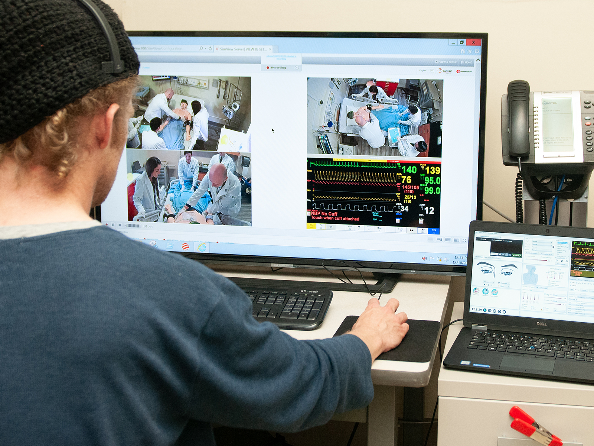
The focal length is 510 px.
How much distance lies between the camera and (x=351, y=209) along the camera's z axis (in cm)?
132

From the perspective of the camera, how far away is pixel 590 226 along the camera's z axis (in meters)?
1.41

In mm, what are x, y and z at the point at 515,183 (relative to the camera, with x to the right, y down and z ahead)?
(579, -105, 1347)

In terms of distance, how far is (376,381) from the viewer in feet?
2.89

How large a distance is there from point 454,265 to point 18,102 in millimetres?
1035

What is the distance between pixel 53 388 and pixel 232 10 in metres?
1.30

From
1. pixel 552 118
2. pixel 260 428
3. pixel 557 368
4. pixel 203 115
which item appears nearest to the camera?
pixel 260 428

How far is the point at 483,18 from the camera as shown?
1.39 meters

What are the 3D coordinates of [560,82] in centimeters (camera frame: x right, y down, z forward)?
(71, -38, 136)

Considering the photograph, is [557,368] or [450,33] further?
[450,33]

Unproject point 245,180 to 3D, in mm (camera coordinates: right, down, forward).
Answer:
(-139, -114, 1371)

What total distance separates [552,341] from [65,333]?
0.90 meters

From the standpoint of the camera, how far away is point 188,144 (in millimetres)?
1384

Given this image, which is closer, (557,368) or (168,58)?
(557,368)

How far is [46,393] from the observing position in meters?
0.54

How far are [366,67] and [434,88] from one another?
0.57ft

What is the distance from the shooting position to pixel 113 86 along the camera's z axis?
0.67 m

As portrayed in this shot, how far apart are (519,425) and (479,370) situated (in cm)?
11

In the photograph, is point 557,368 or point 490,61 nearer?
point 557,368

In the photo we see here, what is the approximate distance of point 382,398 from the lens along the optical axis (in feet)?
3.30

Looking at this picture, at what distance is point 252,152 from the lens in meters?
1.36

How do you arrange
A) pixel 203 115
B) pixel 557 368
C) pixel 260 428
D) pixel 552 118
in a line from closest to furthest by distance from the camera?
1. pixel 260 428
2. pixel 557 368
3. pixel 552 118
4. pixel 203 115

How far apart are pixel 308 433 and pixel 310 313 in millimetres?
849
